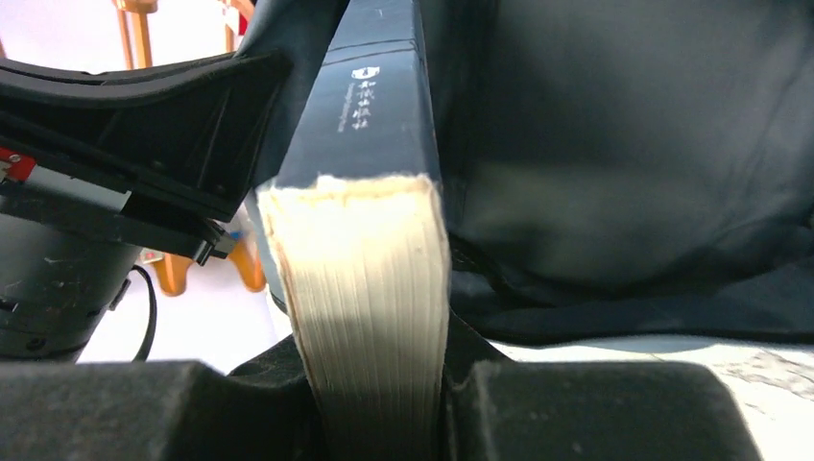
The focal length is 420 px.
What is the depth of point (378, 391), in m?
0.061
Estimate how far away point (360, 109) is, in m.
0.069
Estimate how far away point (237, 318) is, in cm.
86.2
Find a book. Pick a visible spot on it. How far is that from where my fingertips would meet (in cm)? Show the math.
Where the fingertips would meet: pixel (394, 286), depth ~ 14.9 cm
Book: pixel (348, 204), depth ~ 4.9 cm
Ahead = object depth - fingertip depth = 4.9 - 14.9 = -10.0 cm
Right of the fingertips ~ -0.2 cm
Down from the fingertips ~ -2.2 cm
Straight-line distance = sqrt(ahead**2 + right**2 + down**2) = sqrt((-10.0)**2 + (-0.2)**2 + (-2.2)**2) = 10.2 cm
